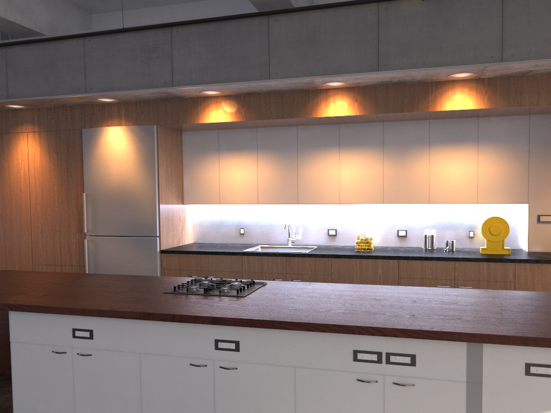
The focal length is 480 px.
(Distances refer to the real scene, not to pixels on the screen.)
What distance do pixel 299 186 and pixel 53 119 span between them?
303cm

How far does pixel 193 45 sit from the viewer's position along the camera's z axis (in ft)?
15.1

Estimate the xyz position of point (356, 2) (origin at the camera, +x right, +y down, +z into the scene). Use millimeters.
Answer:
(518, -1832, 4077)

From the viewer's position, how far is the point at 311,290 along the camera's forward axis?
3.51 metres

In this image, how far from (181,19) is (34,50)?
5.50 ft

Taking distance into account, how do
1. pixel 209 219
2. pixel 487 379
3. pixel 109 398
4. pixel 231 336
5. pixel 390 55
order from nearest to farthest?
pixel 487 379 < pixel 231 336 < pixel 109 398 < pixel 390 55 < pixel 209 219

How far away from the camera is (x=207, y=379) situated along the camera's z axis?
295 cm

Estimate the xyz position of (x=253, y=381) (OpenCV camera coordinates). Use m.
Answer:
(-0.26, 0.99, 2.87)

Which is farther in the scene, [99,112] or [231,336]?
[99,112]

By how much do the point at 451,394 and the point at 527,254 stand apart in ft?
8.73

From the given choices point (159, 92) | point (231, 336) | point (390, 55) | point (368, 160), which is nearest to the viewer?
point (231, 336)

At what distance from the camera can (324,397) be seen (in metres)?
2.76

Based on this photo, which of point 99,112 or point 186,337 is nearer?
point 186,337

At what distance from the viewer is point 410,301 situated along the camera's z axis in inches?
123

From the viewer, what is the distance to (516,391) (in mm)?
2489

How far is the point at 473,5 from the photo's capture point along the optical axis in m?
3.94

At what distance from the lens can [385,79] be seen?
4423 millimetres

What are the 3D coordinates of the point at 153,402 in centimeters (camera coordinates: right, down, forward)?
(-92, 119, 306)

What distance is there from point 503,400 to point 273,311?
135 cm

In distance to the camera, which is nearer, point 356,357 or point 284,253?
point 356,357

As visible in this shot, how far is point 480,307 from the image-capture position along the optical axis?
293cm

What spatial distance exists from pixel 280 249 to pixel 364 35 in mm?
2558

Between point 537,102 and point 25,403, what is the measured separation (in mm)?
4789
